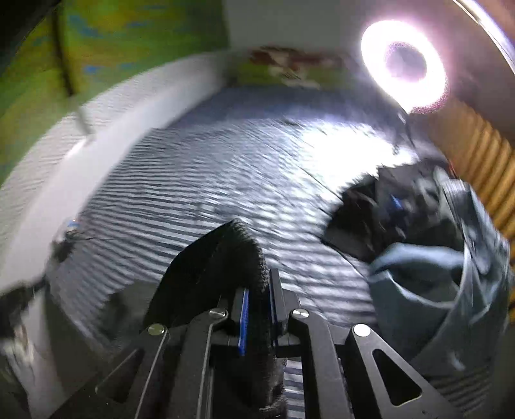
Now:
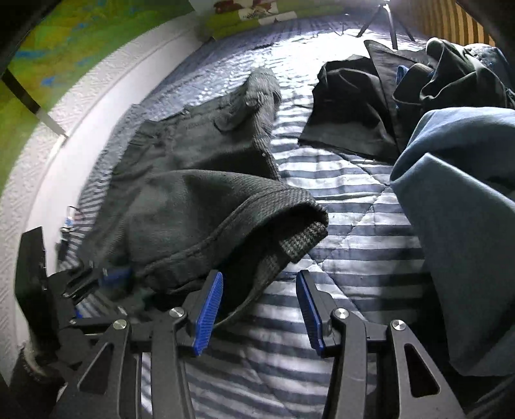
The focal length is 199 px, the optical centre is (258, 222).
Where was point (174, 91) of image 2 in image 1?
[205, 138]
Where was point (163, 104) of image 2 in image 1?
[193, 148]
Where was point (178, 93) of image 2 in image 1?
[210, 143]
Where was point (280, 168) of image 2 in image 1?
[306, 255]
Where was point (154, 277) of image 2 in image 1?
hidden
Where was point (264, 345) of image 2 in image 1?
hidden
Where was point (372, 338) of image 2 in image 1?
on the gripper
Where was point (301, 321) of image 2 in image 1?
hidden
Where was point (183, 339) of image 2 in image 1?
on the gripper
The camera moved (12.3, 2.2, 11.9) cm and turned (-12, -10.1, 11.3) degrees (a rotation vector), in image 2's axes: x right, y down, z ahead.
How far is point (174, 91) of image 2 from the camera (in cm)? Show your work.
Match in image 1: (205, 138)
Lens distortion: too large to triangulate
Depth ≈ 53.2 cm
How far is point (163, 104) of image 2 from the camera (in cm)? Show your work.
Match in image 1: (193, 148)
Lens distortion: too large to triangulate
Depth ≈ 51.1 cm
